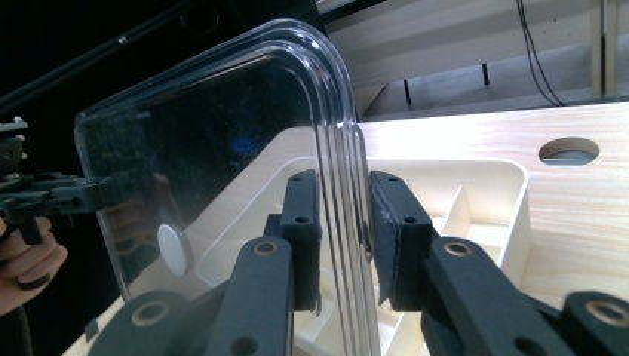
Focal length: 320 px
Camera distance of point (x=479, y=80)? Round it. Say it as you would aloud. One hundred seventy-five centimetres.
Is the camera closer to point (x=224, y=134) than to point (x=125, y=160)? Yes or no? Yes.
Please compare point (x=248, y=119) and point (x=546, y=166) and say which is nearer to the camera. Point (x=248, y=119).
